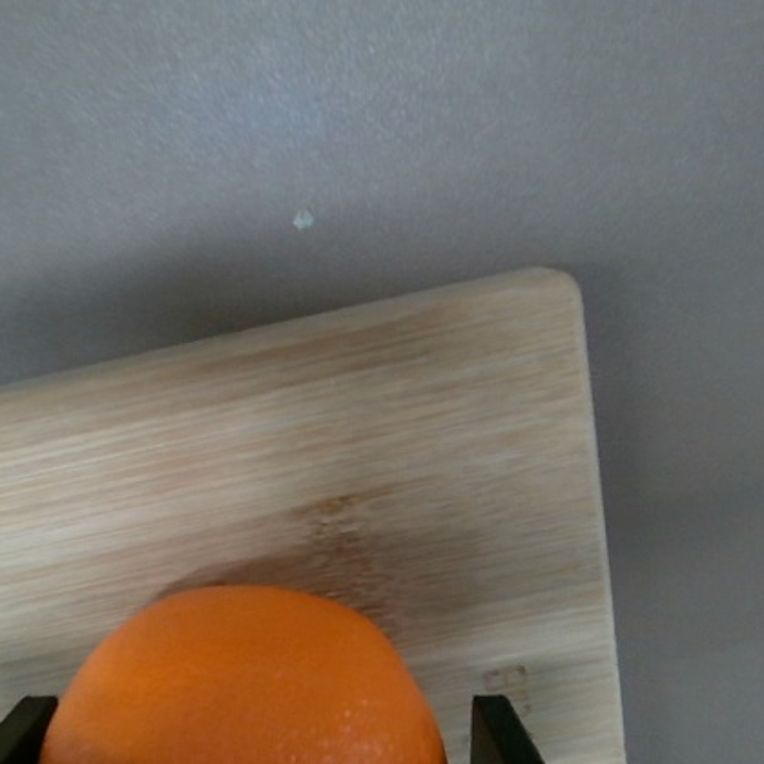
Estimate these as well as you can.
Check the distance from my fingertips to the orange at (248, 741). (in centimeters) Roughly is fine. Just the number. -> 6
